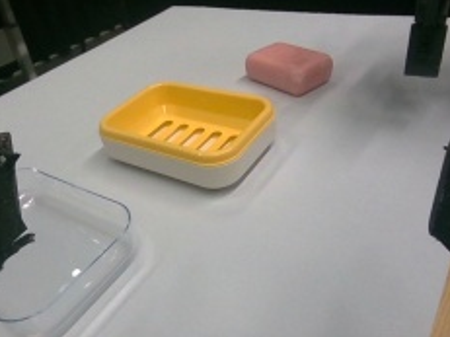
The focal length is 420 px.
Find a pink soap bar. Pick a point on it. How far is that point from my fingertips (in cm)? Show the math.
Where the fingertips would meet: pixel (223, 160), depth ≈ 11.2 cm
Pink soap bar: pixel (289, 67), depth ≈ 40.2 cm
Forward = object depth - fingertip depth = 40.2 - 11.2 = 29.0 cm
Right of the fingertips ≈ 9.0 cm
Down from the fingertips ≈ -7.2 cm
Distance = sqrt(forward^2 + right^2 + down^2) = sqrt(29.0^2 + 9.0^2 + (-7.2)^2) = 31.2 cm
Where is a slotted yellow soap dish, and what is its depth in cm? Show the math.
Pixel: (191, 131)
Edges: (102, 120), (268, 147)
Span in pixels = sqrt((268 - 102)^2 + (147 - 120)^2) = 168 px
Physical span ≈ 13.6 cm
Distance = focal length * physical span / span in pixels = 420 * 13.6 / 168 = 34.0 cm
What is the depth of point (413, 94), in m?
0.38
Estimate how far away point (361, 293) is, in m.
0.22
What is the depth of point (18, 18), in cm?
206.6
